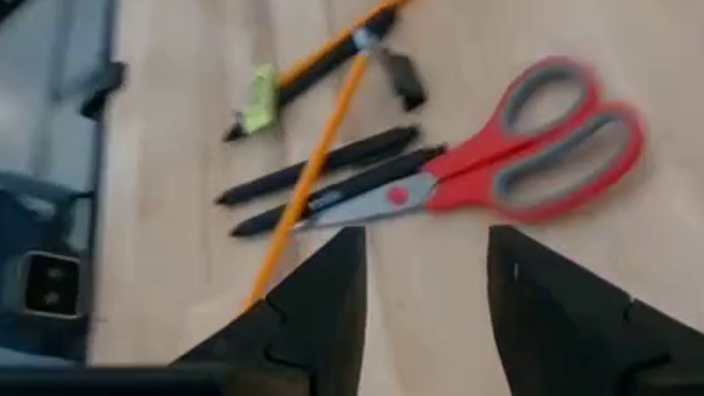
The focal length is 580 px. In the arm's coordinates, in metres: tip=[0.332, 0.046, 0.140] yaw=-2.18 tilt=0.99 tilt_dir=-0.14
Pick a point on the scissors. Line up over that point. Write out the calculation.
Scissors: at (510, 154)
Spot straight below the gripper: (614, 349)
Gap right in the image ≈ -0.026 m
Gap up in the image ≈ 0.085 m
Image right, in the arm's axes = (cos(yaw), sin(yaw)) = (cos(-2.18), sin(-2.18)) = (-0.572, -0.820)
Image up, in the arm's axes = (-sin(yaw), cos(yaw)) = (0.820, -0.572)
Move = gap right × image right + gap up × image up = -0.026 × (-0.572, -0.820) + 0.085 × (0.820, -0.572) = (0.085, -0.027) m
Target = tip + move = (0.332, 0.046) + (0.085, -0.027) = (0.417, 0.019) m
Length of the move = √(0.085² + (-0.027)²) = 0.089 m
Already lined up (within 0.02 m)? 0.089 ≥ 0.02, so no
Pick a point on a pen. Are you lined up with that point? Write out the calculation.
Pen: at (403, 166)
Spot straight below the gripper: (614, 349)
Gap right in the image ≈ -0.082 m
Gap up in the image ≈ 0.094 m
Image right, in the arm's axes = (cos(yaw), sin(yaw)) = (cos(-2.18), sin(-2.18)) = (-0.572, -0.820)
Image up, in the arm's axes = (-sin(yaw), cos(yaw)) = (0.820, -0.572)
Move = gap right × image right + gap up × image up = -0.082 × (-0.572, -0.820) + 0.094 × (0.820, -0.572) = (0.124, 0.013) m
Target = tip + move = (0.332, 0.046) + (0.124, 0.013) = (0.456, 0.059) m
Length of the move = √(0.124² + 0.013²) = 0.125 m
Lined up (within 0.02 m)? 0.125 ≥ 0.02, so no
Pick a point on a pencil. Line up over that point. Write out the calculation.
Pencil: at (296, 207)
Spot straight below the gripper: (614, 349)
Gap right in the image ≈ -0.145 m
Gap up in the image ≈ 0.084 m
Image right, in the arm's axes = (cos(yaw), sin(yaw)) = (cos(-2.18), sin(-2.18)) = (-0.572, -0.820)
Image up, in the arm's axes = (-sin(yaw), cos(yaw)) = (0.820, -0.572)
Move = gap right × image right + gap up × image up = -0.145 × (-0.572, -0.820) + 0.084 × (0.820, -0.572) = (0.152, 0.071) m
Target = tip + move = (0.332, 0.046) + (0.152, 0.071) = (0.484, 0.117) m
Length of the move = √(0.152² + 0.071²) = 0.168 m
Already lined up (within 0.02 m)? 0.168 ≥ 0.02, so no
